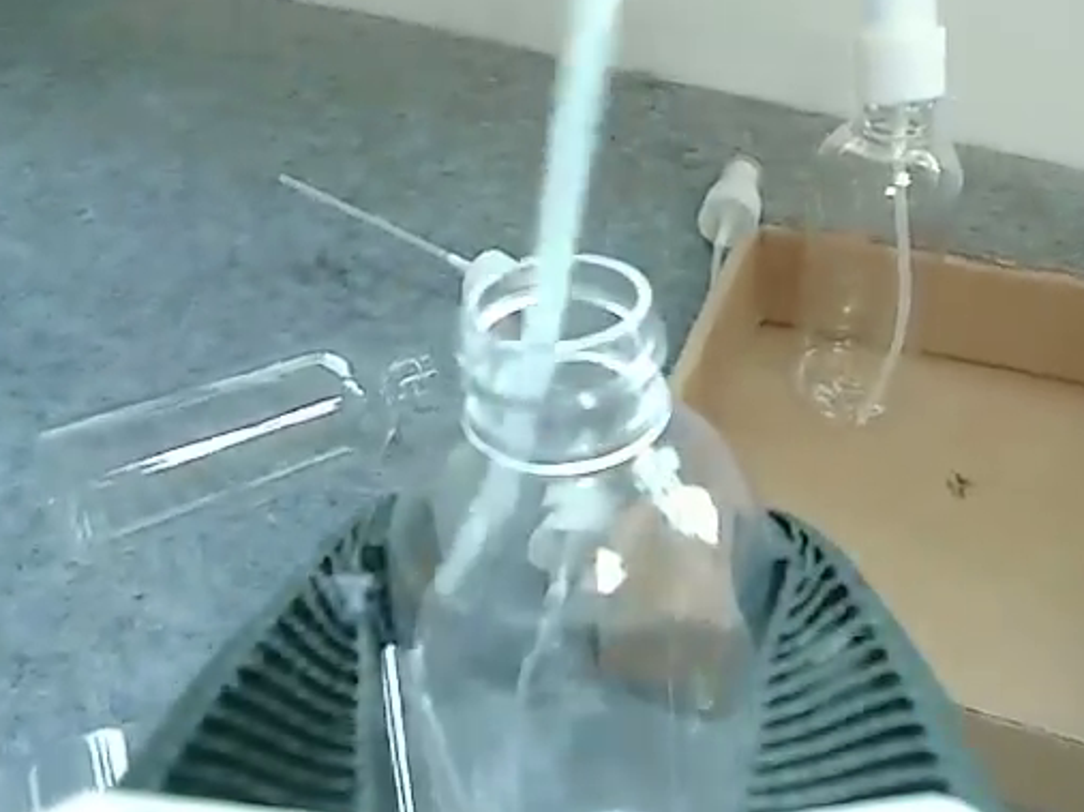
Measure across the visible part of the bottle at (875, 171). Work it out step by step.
Real size ≈ 3.9 cm
Edge pixels: (817, 158), (959, 192)
Size in pixels = sqrt((959 - 817)^2 + (192 - 158)^2) = 146 px
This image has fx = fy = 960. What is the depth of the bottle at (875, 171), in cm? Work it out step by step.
Distance = focal length * real size / size in pixels = 960 * 3.9 / 146 = 25.6 cm
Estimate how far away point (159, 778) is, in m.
0.08
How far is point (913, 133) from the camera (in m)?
0.25
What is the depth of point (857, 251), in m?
0.28
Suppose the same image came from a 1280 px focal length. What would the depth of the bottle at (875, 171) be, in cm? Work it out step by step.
Distance = focal length * real size / size in pixels = 1280 * 3.9 / 146 = 34.2 cm
